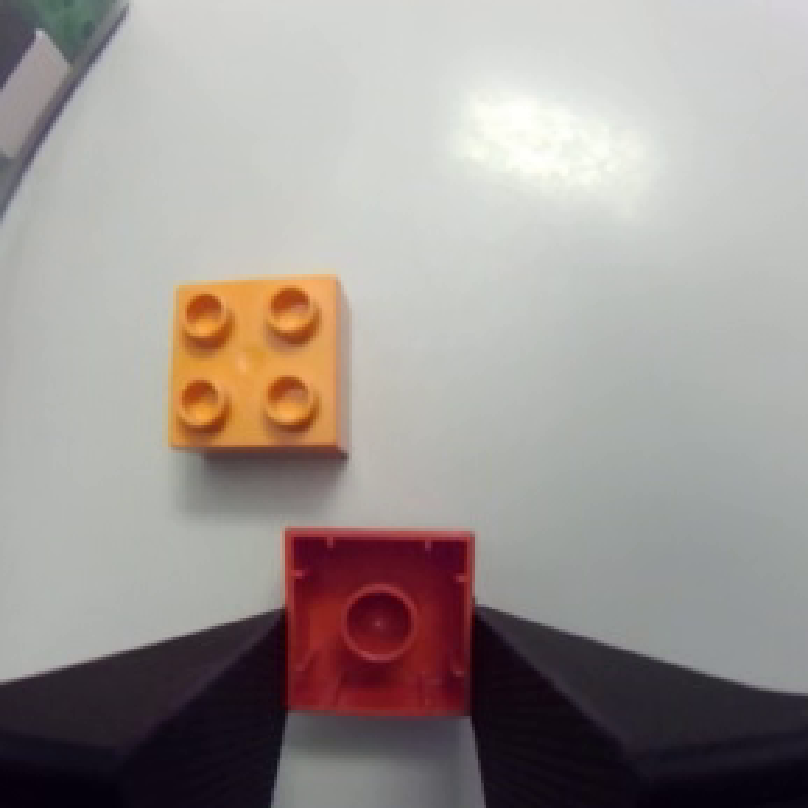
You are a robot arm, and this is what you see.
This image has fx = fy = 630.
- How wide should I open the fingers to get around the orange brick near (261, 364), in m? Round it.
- It's about 0.03 m across.
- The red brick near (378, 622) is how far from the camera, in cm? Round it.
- The red brick near (378, 622) sits about 11 cm away.
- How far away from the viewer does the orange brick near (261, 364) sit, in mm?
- I'd estimate 111 mm.
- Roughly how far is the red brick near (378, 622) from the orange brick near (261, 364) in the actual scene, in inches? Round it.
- roughly 2 in
